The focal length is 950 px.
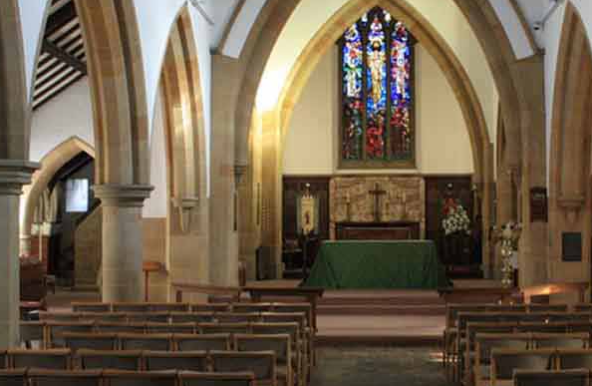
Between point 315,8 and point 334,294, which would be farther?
point 315,8

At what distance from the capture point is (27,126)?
8728 millimetres

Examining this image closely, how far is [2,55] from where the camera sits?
856cm

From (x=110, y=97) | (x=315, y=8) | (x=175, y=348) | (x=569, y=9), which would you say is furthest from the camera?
(x=315, y=8)

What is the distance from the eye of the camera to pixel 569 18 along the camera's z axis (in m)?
15.7

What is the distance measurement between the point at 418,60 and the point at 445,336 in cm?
1720

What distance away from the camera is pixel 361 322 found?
15664mm

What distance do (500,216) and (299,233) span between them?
651 cm

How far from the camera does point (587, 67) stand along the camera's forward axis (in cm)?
1615

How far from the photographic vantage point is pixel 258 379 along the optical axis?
6641 mm

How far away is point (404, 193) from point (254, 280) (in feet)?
18.8

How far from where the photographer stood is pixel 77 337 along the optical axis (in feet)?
25.7

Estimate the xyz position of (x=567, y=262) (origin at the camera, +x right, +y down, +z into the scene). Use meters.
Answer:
(4.88, 1.26, 16.81)

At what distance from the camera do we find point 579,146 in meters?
16.7

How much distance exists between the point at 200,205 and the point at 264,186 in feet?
23.2

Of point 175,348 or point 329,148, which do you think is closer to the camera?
point 175,348

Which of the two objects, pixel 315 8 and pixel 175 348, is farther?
pixel 315 8

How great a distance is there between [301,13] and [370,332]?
11.5 m

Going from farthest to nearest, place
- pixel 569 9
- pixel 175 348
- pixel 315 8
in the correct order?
1. pixel 315 8
2. pixel 569 9
3. pixel 175 348

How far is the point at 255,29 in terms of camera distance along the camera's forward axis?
18454 millimetres

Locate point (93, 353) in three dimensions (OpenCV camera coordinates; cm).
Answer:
(-138, 109, 661)

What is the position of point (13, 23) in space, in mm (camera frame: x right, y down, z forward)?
(-2484, -1496, 8552)

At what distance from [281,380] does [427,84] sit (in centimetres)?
2021
